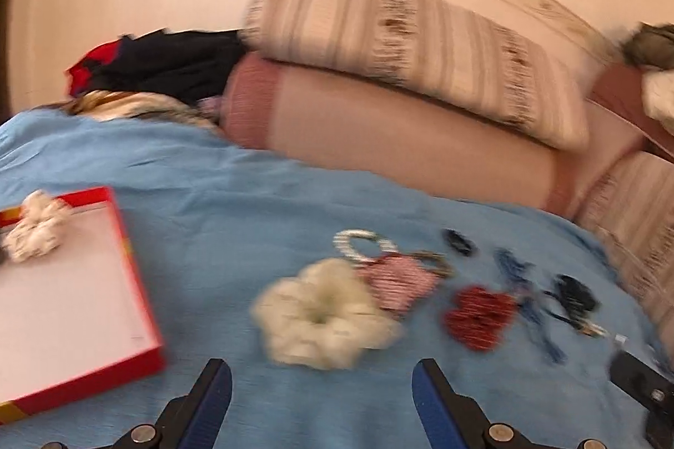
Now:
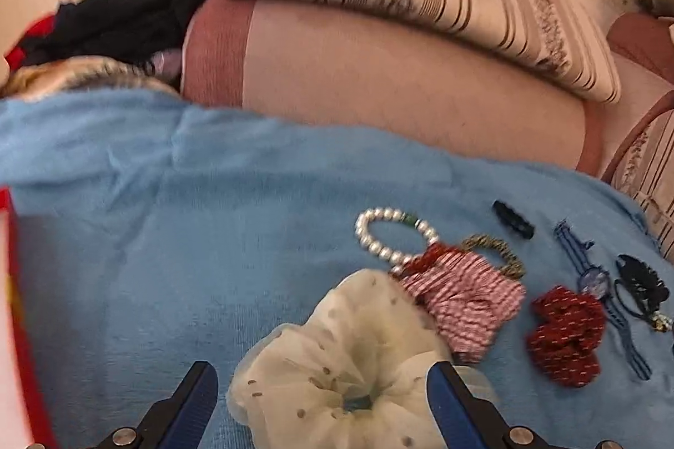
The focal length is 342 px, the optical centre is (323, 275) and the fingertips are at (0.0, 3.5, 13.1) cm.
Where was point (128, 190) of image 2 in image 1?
[194, 202]
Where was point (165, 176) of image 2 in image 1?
[218, 196]
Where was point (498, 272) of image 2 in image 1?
[427, 270]
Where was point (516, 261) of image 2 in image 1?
[450, 268]
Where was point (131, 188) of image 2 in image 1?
[196, 201]
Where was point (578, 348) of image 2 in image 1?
[479, 322]
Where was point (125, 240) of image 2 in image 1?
[192, 233]
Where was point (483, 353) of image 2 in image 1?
[402, 312]
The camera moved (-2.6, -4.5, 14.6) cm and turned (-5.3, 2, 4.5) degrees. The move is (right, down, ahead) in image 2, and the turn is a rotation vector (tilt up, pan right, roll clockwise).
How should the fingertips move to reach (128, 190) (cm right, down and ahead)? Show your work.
In image 1: (194, 202)
Lens distortion: too large to triangulate
Depth by eye ≈ 23.6 cm
Right of the camera ≈ -15.7 cm
Down from the camera ≈ -6.9 cm
From the fingertips = (right, down, depth) - fingertips = (-15.7, -6.9, 23.6) - (0.0, 3.5, 13.1) = (-15.7, -10.4, 10.5) cm
Would the fingertips close on that exact spot? no
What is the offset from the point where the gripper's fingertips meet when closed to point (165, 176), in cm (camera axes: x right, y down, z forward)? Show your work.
In image 1: (218, 196)
Lens distortion: too large to triangulate
Depth by eye ≈ 25.1 cm
Right of the camera ≈ -13.0 cm
Down from the camera ≈ -8.2 cm
From the fingertips = (right, down, depth) - fingertips = (-13.0, -8.2, 25.1) - (0.0, 3.5, 13.1) = (-13.0, -11.7, 12.0) cm
Would the fingertips close on that exact spot? no
